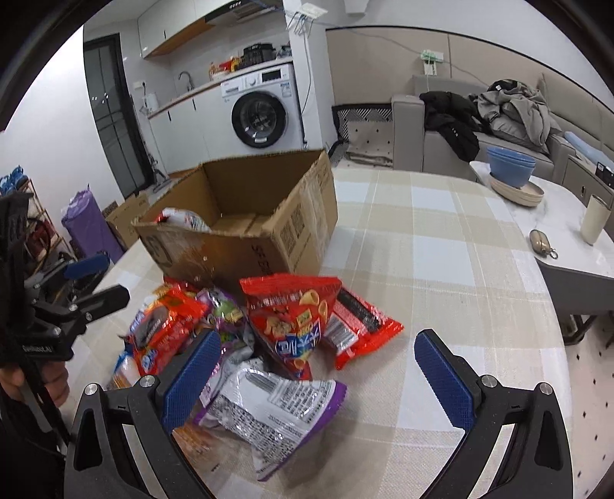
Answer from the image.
How far does the camera sit from the surface at (479, 205)? Answer in metres.
Answer:
0.334m.
What is the direct line distance between the surface at (370, 288) and the surface at (479, 205)? Answer in metres.
Answer:
0.283m.
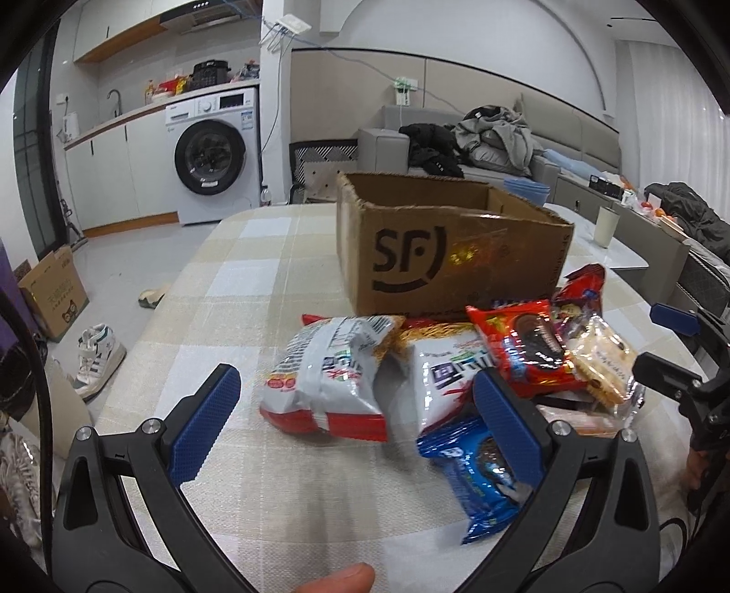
How far does the camera sit from the surface at (179, 110)? Answer in metres.
Answer:
1.547m.
What is the direct line distance between the surface at (135, 294) and the surface at (566, 268)? Answer in metres.
Answer:
1.884m.
